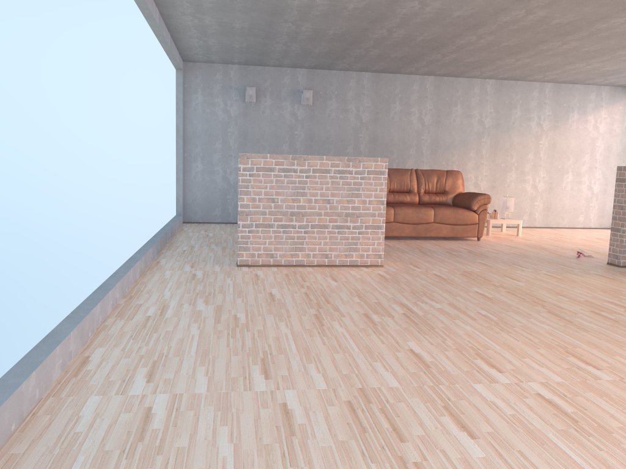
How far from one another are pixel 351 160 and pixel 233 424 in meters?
3.47

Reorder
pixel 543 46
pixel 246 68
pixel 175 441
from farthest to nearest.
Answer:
1. pixel 246 68
2. pixel 543 46
3. pixel 175 441

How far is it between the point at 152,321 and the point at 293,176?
7.29 ft

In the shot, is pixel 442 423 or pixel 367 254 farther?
pixel 367 254

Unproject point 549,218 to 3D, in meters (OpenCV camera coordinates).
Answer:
(4.12, -0.28, 9.46)

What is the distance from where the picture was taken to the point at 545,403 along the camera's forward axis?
2285 mm

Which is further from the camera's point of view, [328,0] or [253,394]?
[328,0]

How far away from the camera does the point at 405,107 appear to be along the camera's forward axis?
883 cm

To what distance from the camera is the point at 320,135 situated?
8692 mm

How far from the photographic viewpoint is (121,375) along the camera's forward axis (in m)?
2.44

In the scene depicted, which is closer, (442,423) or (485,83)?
(442,423)

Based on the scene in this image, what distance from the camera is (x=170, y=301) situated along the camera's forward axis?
3742 millimetres

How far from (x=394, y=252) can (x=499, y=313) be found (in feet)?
8.45

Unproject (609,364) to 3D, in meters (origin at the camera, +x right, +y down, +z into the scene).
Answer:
(1.52, 0.67, 2.78)

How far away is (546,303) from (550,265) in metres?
1.79

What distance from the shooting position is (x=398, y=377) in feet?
8.25

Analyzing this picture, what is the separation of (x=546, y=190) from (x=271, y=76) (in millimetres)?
5079

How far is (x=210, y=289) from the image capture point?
13.6 ft

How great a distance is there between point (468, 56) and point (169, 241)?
4.59 meters

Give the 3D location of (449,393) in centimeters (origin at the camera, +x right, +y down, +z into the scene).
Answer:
(59, 69, 235)

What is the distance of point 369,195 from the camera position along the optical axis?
17.0 feet

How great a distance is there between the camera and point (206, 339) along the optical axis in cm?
297

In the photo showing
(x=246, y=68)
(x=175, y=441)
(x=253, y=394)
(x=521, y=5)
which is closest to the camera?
(x=175, y=441)
